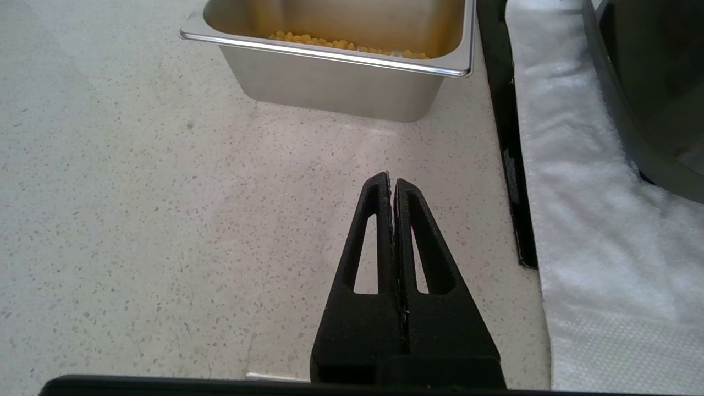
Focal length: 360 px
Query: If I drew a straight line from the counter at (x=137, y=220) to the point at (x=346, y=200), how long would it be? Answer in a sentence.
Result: The distance is about 0.177 m.
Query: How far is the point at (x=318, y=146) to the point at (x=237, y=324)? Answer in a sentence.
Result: I'd say 0.173 m.
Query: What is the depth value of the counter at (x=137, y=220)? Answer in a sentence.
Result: It's roughly 0.298 m from the lens.
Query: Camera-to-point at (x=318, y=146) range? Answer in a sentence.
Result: It's roughly 0.341 m from the lens.
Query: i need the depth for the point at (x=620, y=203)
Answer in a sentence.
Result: I'd estimate 0.303 m.
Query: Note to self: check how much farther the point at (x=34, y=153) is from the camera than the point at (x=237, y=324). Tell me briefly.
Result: Roughly 0.082 m.
